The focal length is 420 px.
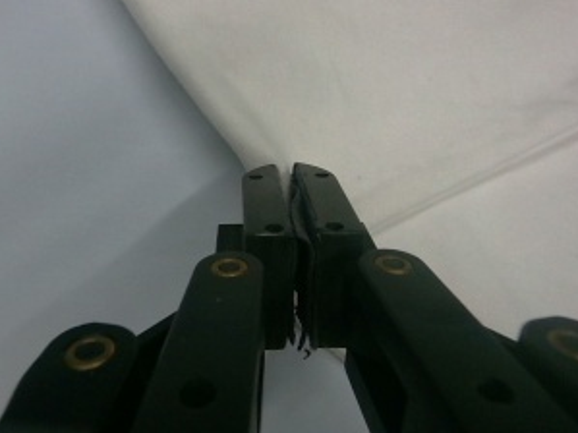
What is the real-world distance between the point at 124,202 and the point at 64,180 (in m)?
0.02

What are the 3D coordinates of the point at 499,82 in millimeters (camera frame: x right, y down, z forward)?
(66, -43, 138)

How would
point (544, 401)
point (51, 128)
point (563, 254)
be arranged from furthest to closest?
1. point (563, 254)
2. point (51, 128)
3. point (544, 401)

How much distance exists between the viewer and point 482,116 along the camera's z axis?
134mm

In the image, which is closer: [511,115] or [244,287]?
[244,287]

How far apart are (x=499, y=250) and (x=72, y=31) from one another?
13.8cm

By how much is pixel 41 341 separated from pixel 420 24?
142 millimetres

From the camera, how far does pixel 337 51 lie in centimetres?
12.2

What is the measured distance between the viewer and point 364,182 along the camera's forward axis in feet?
0.37

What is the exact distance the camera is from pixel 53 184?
10.4 centimetres

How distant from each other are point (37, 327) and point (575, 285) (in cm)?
14.6

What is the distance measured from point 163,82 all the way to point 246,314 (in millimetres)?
83

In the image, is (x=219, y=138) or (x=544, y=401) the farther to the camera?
(x=219, y=138)

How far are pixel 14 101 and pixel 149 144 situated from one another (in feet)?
0.12

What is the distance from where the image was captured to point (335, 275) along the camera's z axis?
0.08m

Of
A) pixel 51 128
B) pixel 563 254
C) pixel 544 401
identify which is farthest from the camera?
pixel 563 254

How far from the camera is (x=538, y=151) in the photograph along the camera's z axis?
0.445ft

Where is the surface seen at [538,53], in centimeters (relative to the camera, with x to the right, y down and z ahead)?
(8.2, -5.4, 14.5)

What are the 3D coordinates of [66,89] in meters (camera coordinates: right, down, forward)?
(-0.062, -0.035, 0.111)

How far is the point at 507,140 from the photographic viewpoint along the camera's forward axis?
0.13 meters

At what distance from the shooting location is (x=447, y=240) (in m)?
0.12

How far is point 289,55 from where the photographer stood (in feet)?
0.39

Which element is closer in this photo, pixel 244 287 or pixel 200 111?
pixel 244 287
